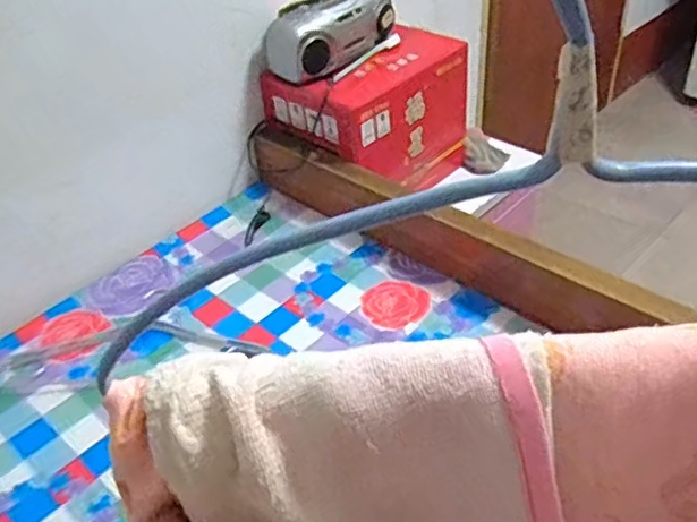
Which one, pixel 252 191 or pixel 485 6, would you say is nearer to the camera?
pixel 252 191

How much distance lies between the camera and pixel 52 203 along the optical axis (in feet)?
3.709

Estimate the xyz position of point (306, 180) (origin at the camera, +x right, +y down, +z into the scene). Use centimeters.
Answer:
(-7.8, -15.0, 130.7)

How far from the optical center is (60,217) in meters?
1.147

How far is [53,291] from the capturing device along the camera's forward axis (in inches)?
46.38

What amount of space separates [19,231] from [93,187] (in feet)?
0.450

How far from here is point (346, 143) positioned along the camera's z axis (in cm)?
123.5

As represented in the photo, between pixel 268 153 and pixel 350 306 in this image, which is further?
pixel 268 153

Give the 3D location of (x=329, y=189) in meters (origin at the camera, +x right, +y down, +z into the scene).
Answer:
(-0.035, -0.130, 1.276)

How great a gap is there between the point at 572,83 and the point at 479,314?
2.902ft

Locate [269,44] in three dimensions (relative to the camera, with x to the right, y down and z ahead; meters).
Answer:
(-0.143, -0.389, 1.259)

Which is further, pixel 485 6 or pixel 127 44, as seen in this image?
pixel 485 6

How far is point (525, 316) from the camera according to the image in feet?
3.634

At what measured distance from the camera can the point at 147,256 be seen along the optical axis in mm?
1245

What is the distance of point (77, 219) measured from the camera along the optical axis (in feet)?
3.831

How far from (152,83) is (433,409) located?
1017mm

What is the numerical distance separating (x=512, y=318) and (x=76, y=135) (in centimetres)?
75.4

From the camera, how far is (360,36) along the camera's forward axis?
127.7 centimetres

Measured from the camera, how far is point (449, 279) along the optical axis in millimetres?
1153

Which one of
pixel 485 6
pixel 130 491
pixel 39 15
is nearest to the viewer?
pixel 130 491

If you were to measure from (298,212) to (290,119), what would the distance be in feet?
0.568

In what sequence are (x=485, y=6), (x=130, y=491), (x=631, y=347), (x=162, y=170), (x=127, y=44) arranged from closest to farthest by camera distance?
(x=631, y=347), (x=130, y=491), (x=127, y=44), (x=162, y=170), (x=485, y=6)

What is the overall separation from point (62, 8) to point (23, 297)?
463 millimetres
